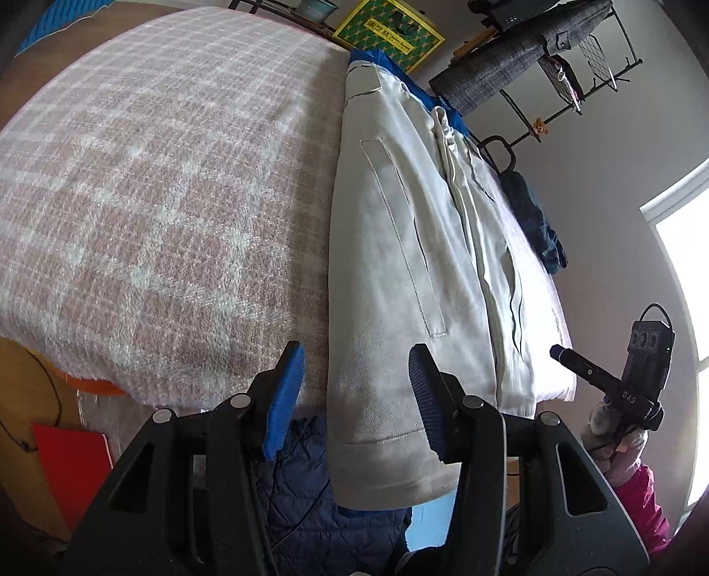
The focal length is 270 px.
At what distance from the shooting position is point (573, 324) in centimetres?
103.3

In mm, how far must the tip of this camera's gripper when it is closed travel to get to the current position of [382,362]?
16

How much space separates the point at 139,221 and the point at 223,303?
0.225ft

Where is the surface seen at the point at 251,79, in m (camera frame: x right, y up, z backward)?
(-0.108, 0.209, -0.213)

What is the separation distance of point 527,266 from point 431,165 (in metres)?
0.376

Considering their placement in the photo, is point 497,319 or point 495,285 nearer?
point 497,319

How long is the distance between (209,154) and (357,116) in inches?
5.80

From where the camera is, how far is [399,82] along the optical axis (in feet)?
1.041

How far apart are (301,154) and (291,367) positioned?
173 mm

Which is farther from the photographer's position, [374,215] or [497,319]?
[497,319]

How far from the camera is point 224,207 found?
0.147 m

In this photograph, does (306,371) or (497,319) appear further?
(497,319)

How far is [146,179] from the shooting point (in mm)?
121

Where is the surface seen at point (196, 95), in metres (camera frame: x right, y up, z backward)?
(-0.135, 0.158, -0.165)

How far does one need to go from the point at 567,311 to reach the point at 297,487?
141.0 centimetres

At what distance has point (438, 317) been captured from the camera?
17.3cm

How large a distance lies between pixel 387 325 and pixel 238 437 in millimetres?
100

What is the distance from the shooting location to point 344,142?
0.218 m

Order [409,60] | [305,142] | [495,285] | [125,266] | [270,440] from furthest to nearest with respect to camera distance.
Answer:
[409,60] > [495,285] > [305,142] > [125,266] > [270,440]

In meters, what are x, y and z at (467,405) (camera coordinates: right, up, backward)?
(0.034, -0.038, -0.072)

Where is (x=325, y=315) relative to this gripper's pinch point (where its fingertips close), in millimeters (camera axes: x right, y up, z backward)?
(-17, 14, -28)

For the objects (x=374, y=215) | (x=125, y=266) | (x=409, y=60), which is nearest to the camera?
(x=125, y=266)

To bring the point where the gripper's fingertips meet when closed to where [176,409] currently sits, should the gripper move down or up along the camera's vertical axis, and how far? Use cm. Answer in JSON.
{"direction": "down", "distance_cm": 2.4}

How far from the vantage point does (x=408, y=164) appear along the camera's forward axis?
0.692ft

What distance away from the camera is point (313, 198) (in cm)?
19.1

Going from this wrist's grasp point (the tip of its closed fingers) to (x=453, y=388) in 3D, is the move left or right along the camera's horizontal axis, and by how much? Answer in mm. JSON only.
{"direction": "right", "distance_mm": 33}

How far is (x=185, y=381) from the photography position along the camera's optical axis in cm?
10.0
